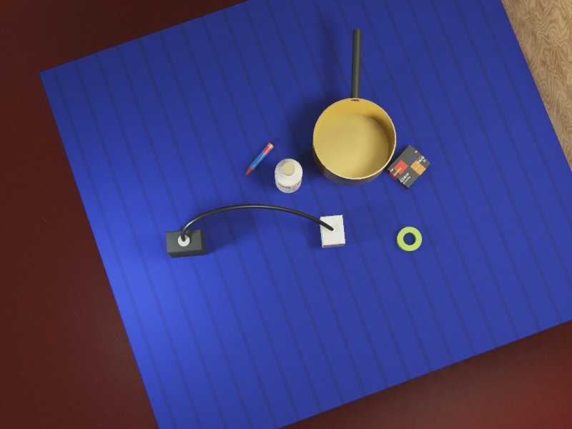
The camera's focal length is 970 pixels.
[request] Length of the straight line joining the pot at (353,134) and the bottle at (288,175) (meters)? Tell me briefly.
[reply] They're about 0.25m apart.
[request] Tell me if the pot at (353,134) is beyond 5m from the camera. Yes or no?
[reply] no
[request] The bottle at (288,175) nearer to the lens than the surface at (18,249)? Yes or no?
[reply] yes
[request] Checking: how far is the box at (408,166) from my camera right now (meters)? Tell me briefly.
[reply] 2.40m from the camera.
